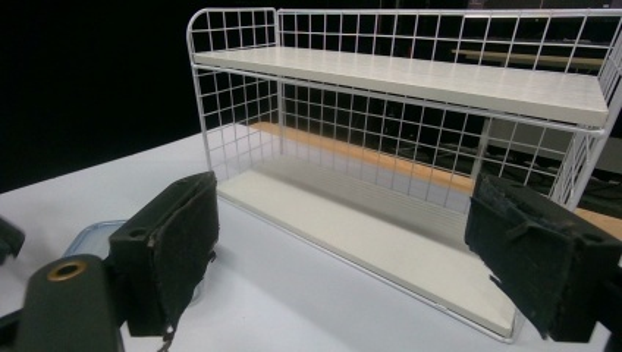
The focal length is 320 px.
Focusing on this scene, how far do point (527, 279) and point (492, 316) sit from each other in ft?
0.825

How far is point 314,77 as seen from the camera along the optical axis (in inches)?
11.97

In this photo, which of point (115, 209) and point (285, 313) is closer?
point (285, 313)

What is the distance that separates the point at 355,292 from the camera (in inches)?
12.49

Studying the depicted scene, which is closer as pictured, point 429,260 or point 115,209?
point 429,260

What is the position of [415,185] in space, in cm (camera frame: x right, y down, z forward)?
(16.2, 1.5, 48.9)

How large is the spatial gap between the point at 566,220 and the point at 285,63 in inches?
12.41

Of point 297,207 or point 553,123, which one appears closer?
point 553,123

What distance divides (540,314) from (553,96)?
0.217 m

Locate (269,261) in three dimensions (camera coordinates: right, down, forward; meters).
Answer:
(-0.046, 0.096, 0.355)

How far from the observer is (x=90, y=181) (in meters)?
0.517

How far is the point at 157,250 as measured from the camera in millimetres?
65

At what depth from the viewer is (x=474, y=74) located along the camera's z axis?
1.008 feet

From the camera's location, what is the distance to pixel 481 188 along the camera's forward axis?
0.088 meters

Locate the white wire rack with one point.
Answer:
(410,147)

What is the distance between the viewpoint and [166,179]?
52.2 centimetres

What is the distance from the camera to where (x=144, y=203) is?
0.460m

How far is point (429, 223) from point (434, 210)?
3.4cm
